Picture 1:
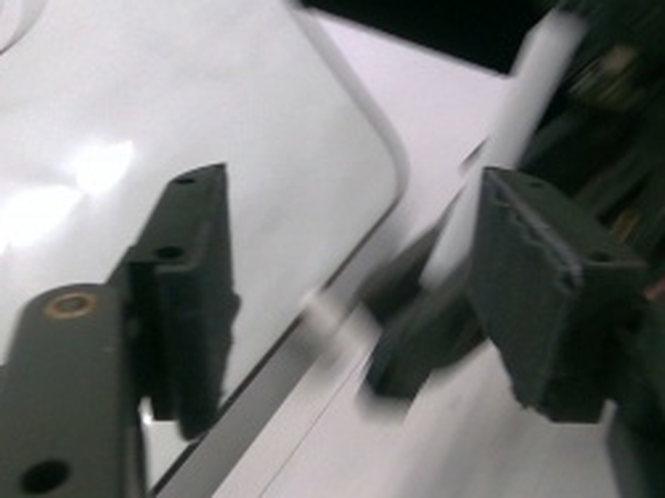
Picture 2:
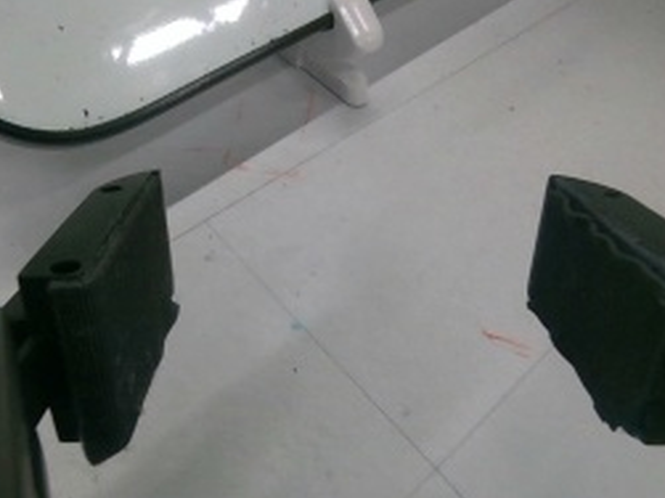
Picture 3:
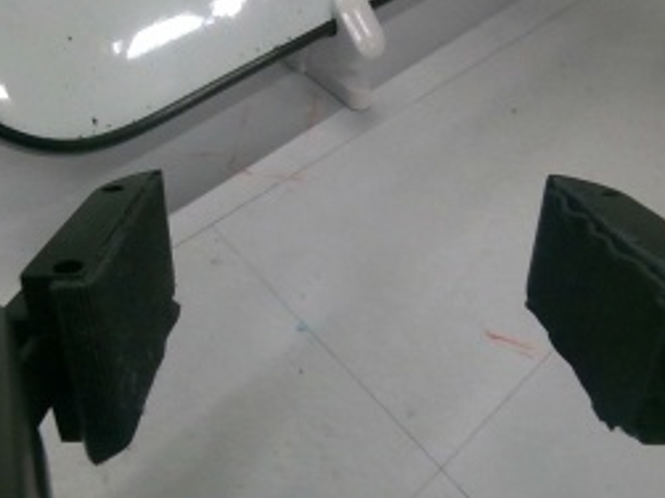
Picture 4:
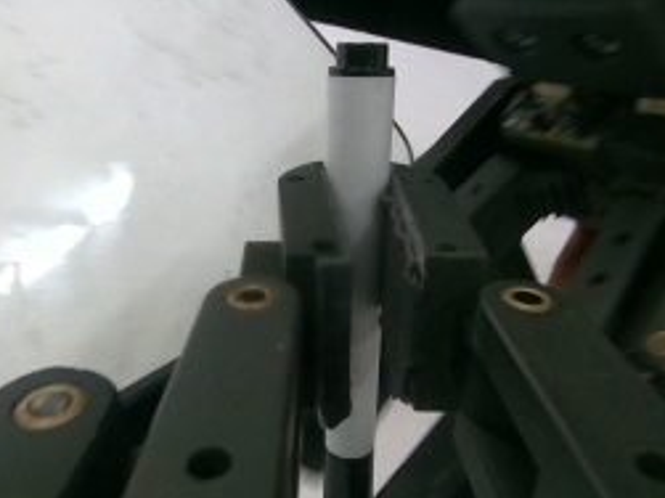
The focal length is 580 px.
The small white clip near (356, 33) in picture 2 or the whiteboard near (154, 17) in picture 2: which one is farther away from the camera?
small white clip
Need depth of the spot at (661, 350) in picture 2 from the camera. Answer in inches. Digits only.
3.0
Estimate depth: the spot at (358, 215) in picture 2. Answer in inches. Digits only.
6.9
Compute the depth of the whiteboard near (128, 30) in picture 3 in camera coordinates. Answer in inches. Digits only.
5.8
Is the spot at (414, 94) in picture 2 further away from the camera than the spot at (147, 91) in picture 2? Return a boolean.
True
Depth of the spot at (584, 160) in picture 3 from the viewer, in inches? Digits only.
8.1
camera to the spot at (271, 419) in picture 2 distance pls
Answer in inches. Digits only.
5.4
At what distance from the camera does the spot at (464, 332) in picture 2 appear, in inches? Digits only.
6.2
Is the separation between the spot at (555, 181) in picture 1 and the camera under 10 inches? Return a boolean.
True
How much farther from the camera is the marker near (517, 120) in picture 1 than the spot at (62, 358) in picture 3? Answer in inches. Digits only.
3.9
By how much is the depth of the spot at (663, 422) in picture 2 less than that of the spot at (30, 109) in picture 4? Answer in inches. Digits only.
5.1
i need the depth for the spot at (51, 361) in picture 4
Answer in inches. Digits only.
7.3
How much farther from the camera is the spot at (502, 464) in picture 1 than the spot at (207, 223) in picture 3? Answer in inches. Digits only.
2.9
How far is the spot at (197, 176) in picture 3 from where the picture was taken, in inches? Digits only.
7.1
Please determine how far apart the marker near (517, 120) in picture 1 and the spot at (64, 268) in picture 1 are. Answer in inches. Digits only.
6.2
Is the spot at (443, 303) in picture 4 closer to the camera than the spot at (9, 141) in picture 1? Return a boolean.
True
